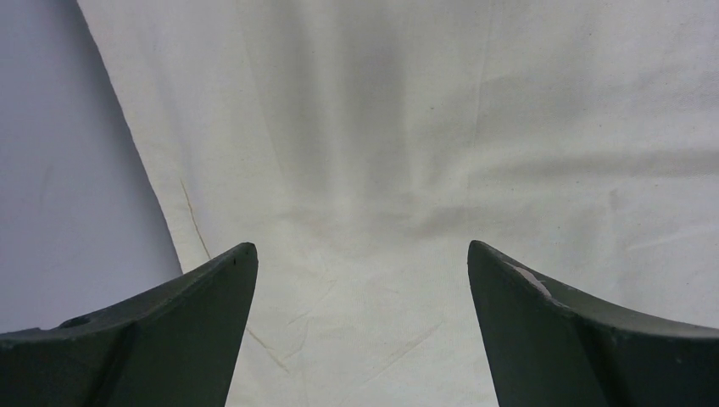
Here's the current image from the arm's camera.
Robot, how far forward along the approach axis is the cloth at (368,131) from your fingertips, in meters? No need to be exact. 0.08 meters.
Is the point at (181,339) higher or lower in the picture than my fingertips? Lower.
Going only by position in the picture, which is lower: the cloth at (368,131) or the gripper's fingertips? The gripper's fingertips.
